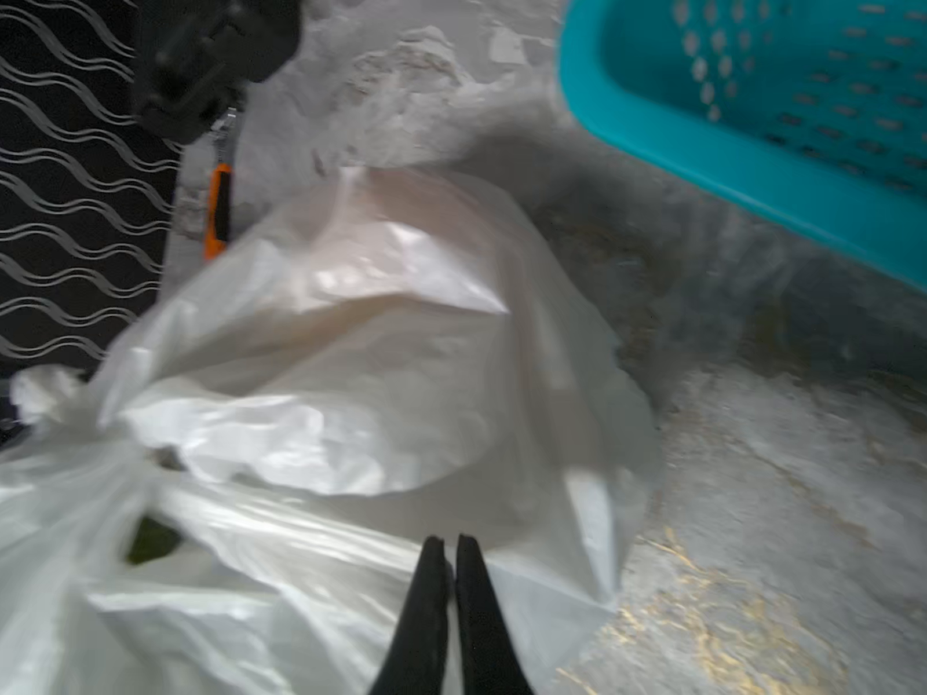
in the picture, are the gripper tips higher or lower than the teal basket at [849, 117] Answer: Lower
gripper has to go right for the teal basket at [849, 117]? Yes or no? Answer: Yes
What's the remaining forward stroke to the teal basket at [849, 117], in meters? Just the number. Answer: 0.119
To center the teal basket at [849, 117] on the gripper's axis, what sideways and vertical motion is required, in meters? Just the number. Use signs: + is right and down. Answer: 0.158, -0.093
